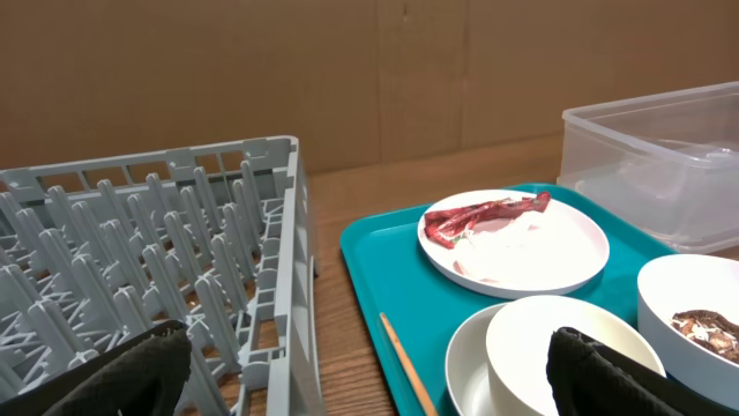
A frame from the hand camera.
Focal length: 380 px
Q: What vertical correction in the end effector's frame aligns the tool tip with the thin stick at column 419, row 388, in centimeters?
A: 15.6 centimeters down
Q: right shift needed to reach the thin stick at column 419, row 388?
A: yes
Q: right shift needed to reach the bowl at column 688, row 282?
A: yes
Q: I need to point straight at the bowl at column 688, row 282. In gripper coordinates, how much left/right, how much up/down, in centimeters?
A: 25.1 centimeters right; 10.8 centimeters down
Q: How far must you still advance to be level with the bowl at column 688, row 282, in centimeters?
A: 16.7 centimeters
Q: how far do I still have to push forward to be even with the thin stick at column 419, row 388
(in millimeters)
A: 109 millimeters
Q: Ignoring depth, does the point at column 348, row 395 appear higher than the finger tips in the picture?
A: no
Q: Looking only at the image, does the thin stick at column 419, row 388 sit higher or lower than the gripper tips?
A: lower
